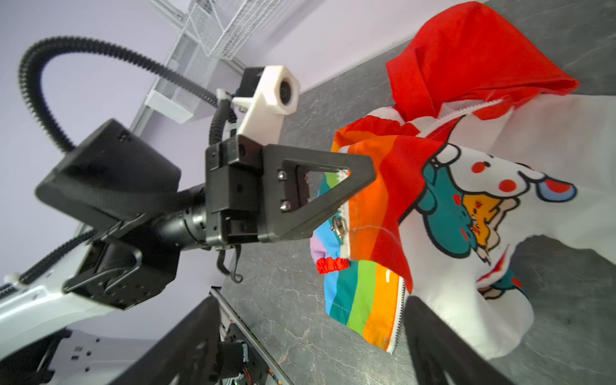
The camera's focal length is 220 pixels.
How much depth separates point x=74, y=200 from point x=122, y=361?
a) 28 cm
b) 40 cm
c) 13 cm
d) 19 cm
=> d
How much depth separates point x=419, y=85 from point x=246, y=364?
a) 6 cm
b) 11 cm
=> b
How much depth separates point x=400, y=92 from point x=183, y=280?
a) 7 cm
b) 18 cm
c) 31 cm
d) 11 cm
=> c
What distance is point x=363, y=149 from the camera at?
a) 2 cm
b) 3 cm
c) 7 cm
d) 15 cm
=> d
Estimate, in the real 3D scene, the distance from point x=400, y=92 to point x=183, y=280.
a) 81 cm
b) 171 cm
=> a
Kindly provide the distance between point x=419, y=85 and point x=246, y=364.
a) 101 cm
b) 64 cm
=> b
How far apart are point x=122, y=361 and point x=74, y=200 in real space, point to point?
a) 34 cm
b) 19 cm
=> a
